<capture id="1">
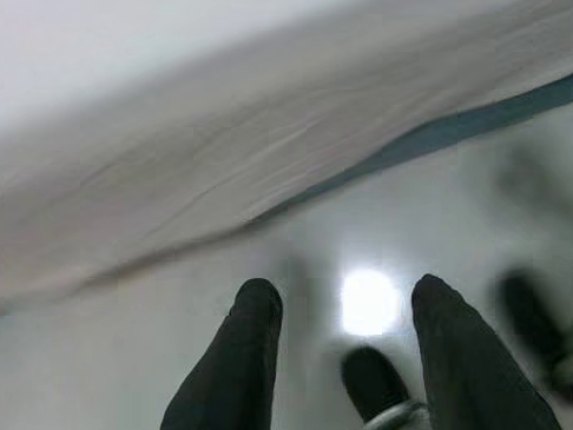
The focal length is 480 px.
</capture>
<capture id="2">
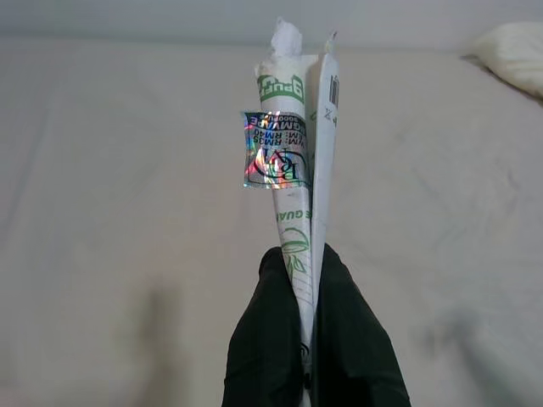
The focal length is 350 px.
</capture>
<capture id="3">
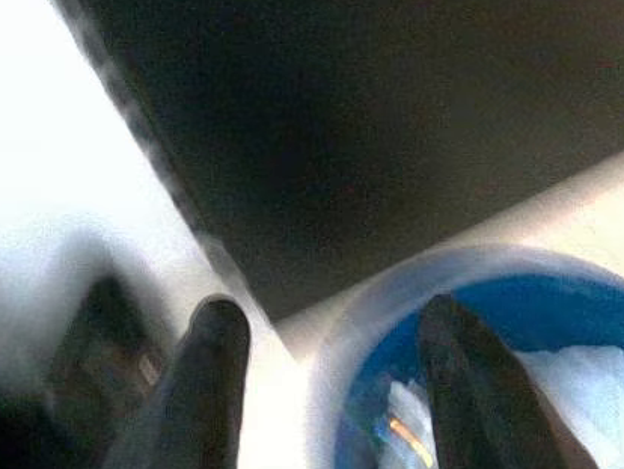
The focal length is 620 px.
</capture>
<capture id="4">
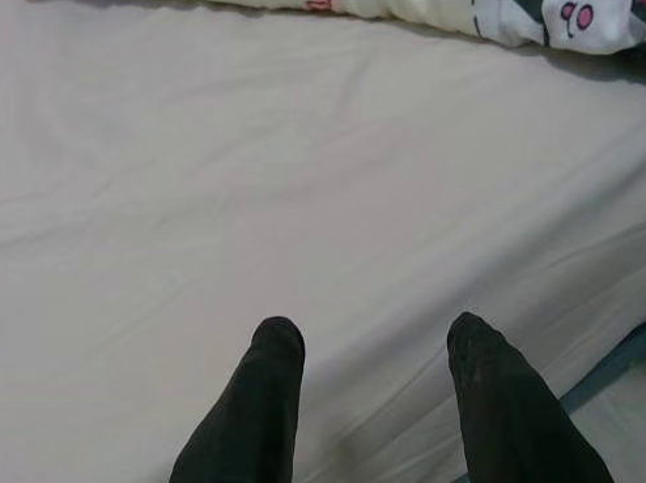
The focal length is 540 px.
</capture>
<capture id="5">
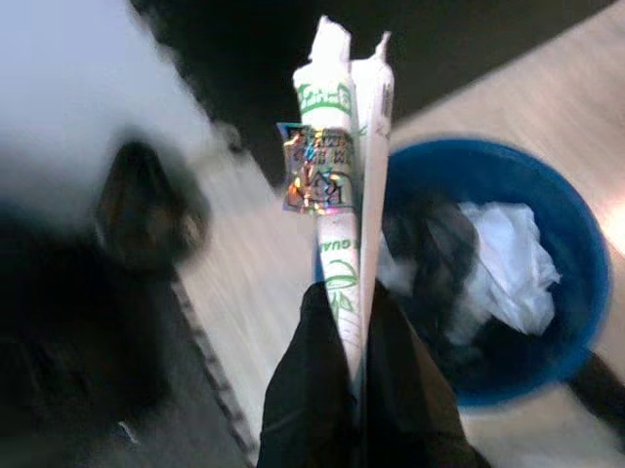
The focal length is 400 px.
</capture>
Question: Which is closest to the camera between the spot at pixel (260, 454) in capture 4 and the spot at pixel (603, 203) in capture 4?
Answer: The spot at pixel (260, 454) in capture 4

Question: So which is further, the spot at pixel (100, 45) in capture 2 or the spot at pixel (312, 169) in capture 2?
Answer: The spot at pixel (100, 45) in capture 2

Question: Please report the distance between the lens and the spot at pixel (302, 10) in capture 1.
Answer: 0.210 m

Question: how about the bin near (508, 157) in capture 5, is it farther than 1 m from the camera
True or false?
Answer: False

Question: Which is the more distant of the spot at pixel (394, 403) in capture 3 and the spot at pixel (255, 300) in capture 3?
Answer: The spot at pixel (255, 300) in capture 3

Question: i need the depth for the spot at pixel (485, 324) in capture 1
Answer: 0.083 m

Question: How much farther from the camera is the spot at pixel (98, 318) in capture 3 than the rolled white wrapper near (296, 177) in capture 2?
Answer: 0.666 m

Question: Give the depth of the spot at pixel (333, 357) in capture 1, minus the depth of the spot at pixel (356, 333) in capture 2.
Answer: 0.560 m

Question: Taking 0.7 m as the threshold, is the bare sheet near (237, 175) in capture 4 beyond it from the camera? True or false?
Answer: False

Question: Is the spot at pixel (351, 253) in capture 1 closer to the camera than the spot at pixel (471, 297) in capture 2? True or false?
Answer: False

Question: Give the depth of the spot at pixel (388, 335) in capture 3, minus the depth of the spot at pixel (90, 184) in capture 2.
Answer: 0.124 m

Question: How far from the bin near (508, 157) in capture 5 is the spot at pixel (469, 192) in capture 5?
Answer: 0.092 m

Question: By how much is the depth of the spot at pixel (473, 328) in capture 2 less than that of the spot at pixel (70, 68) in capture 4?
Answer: 0.092 m

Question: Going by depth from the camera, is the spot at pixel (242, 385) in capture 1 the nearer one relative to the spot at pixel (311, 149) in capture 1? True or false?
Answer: True

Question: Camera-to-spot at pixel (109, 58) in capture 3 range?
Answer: 0.444 m

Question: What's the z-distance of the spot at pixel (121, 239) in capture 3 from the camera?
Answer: 0.785 m

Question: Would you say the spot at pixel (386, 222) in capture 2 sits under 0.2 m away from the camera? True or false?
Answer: False

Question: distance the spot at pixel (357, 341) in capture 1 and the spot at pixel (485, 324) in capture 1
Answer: 0.560 m

